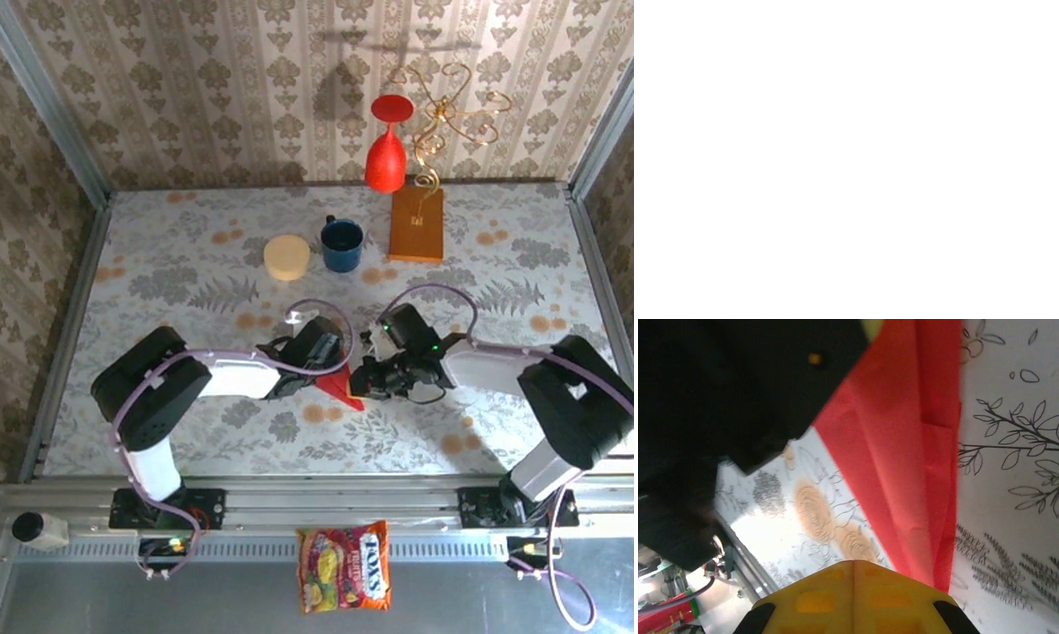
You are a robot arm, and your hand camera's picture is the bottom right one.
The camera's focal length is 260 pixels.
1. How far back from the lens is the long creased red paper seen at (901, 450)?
That's 10.0 centimetres.
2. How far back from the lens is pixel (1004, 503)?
That's 8.2 centimetres.
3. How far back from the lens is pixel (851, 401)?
That's 11.4 centimetres.
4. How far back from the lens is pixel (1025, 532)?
That's 8.0 centimetres.
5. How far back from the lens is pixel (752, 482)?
That's 22.6 centimetres.
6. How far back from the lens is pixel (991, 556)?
That's 8.9 centimetres.
